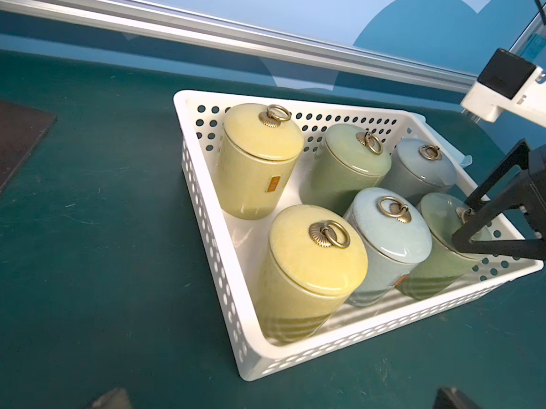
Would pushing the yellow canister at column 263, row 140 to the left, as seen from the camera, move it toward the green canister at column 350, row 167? No.
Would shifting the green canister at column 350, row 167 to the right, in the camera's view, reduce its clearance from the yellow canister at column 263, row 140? No.
